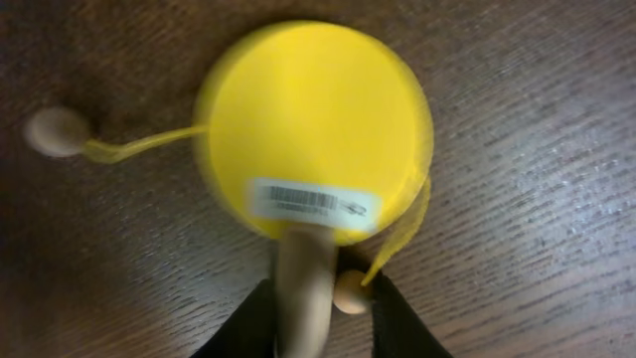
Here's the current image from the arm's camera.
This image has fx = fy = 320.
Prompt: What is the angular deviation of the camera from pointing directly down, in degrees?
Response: 21

